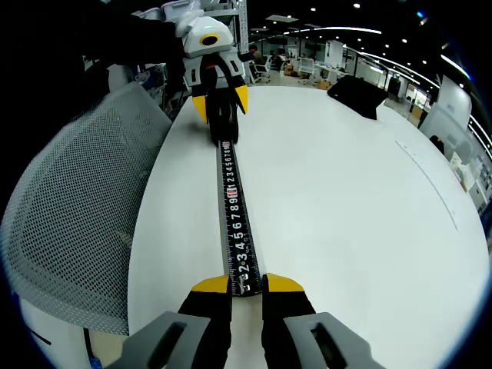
> Ignore everything else; how wide is the tape measure in cm? Just the number.
2.7
> Tell me the distance from the viewpoint to the tape measure. (Unit: cm) Just the number.
13.6
